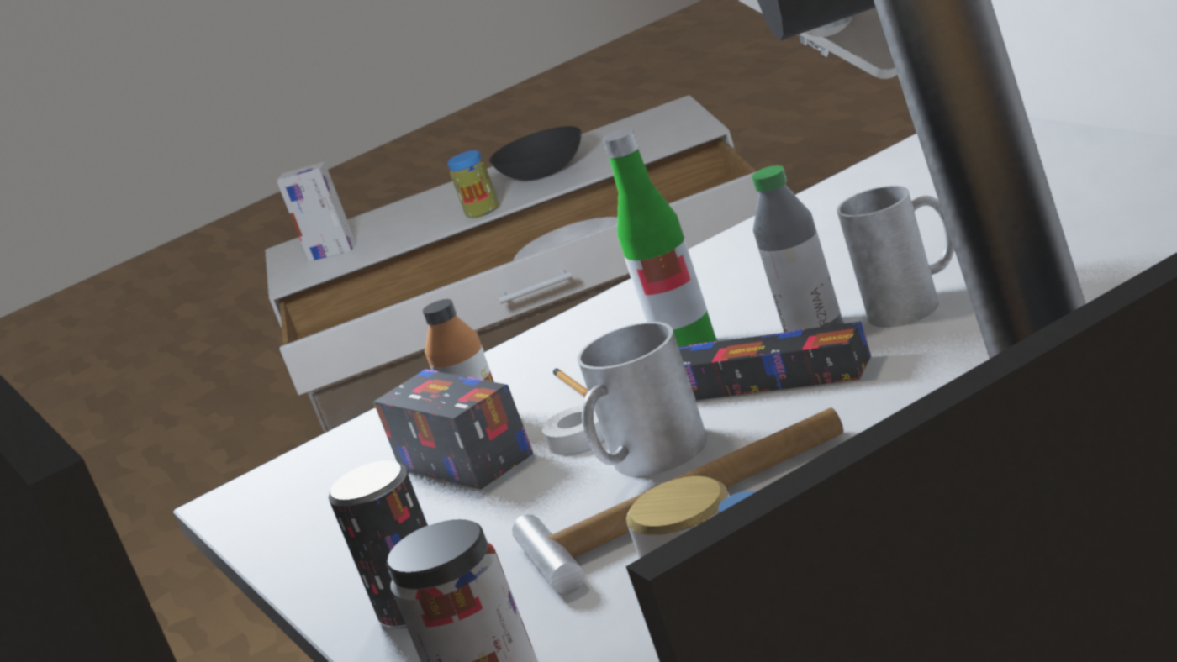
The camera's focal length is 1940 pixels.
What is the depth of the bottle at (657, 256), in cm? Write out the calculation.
Real size ≈ 21.8 cm
Endpoints: (616, 131), (687, 346)
Size in pixels = √((687 − 616)² + (346 − 131)²) = 226 px
Distance from the camera = focal length × real size ÷ size in pixels = 1940 × 21.8 ÷ 226 = 187.1 cm
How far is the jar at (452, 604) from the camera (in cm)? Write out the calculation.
Real size ≈ 7.7 cm
Endpoints: (405, 623), (508, 583)
Size in pixels = √((508 − 405)² + (623 − 583)²) = 110 px
Distance from the camera = focal length × real size ÷ size in pixels = 1940 × 7.7 ÷ 110 = 135.8 cm
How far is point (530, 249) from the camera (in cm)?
346.0
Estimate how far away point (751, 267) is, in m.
2.045
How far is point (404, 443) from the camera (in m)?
1.815
